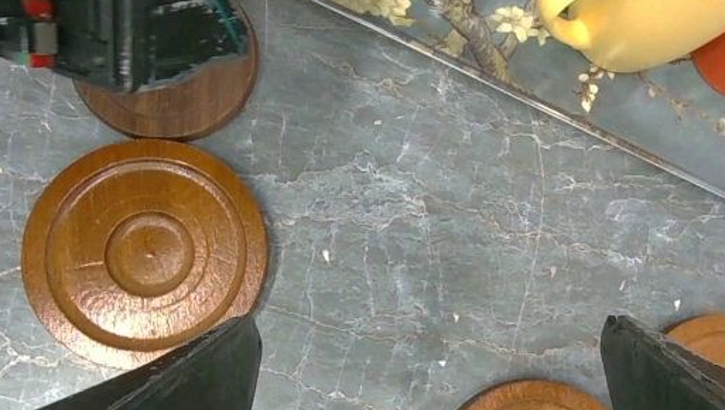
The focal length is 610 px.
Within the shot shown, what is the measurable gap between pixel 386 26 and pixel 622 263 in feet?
0.589

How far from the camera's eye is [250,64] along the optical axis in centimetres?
32.5

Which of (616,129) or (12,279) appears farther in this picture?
(616,129)

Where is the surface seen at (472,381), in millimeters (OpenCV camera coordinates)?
(56, 89, 299)

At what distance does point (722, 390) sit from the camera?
0.283 feet

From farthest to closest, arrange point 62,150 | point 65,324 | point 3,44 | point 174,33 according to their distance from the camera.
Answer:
point 62,150 → point 65,324 → point 174,33 → point 3,44

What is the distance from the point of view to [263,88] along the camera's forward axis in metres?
0.328

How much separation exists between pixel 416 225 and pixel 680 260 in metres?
0.148

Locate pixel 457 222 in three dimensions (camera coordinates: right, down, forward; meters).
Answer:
(0.050, 0.009, 0.317)

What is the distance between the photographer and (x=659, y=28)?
268mm

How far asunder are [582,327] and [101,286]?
9.38 inches

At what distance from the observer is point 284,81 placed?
330 mm

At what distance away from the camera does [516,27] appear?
0.337 metres

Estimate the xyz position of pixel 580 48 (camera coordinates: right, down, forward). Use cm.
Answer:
(11.4, -8.2, 31.6)

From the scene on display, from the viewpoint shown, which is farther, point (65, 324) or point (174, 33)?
point (65, 324)

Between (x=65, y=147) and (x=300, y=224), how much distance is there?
4.66 inches

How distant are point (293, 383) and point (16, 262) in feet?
0.464

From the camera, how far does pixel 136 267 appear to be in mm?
301

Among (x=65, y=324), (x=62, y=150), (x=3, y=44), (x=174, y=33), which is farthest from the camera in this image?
(x=62, y=150)

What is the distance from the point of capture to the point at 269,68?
33.1 cm

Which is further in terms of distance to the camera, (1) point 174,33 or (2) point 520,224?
(2) point 520,224

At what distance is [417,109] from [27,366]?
225mm

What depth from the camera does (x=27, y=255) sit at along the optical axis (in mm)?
296
